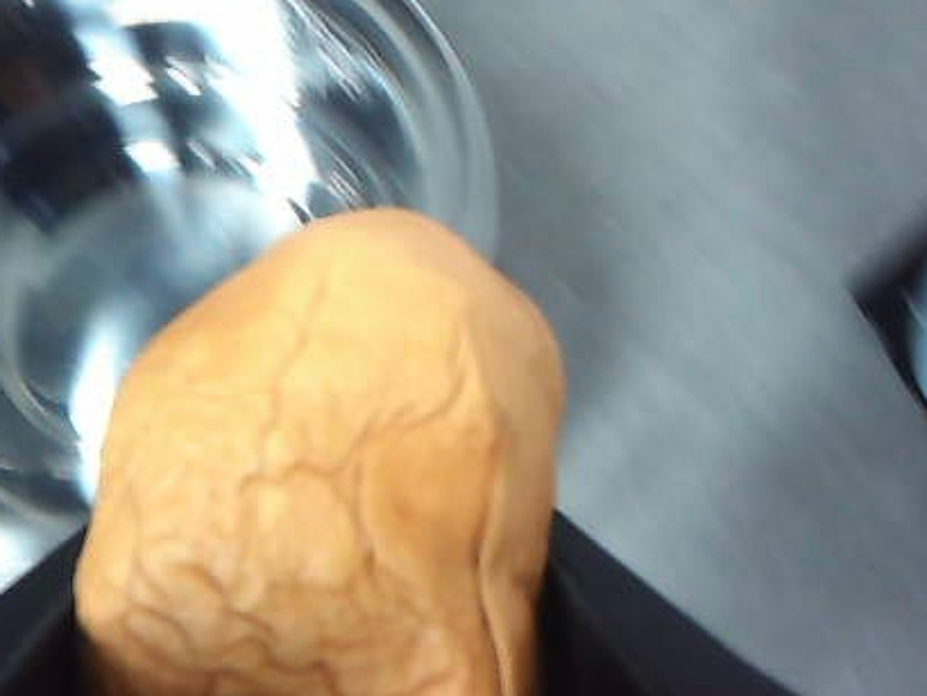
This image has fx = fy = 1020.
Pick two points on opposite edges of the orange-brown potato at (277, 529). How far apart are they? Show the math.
Physical size: about 4.5 cm
Opposite edges: (91, 523), (546, 538)
Size in the image = sqrt((546 - 91)^2 + (538 - 523)^2) = 455 px
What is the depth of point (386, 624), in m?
0.088
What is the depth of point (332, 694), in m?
0.086
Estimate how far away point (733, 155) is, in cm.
44.9
